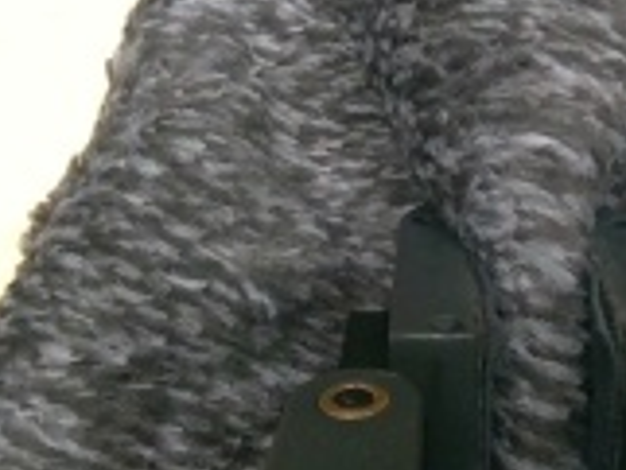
Determine whether the cloth at (495, 36) is located at a distance greater than 4.1 cm from the camera. Write 1 for yes and 0 for no.
Answer: 1
Distance, the cloth at (495, 36) to the spot at pixel (169, 106), in centimetres?
Answer: 4.0
What depth would a depth sensor at the camera report for the spot at pixel (211, 343), in centimetres?
Answer: 10.0
Let me check the distance from the spot at pixel (266, 320) to the spot at pixel (464, 99). (in centimetres)
Answer: 3.4
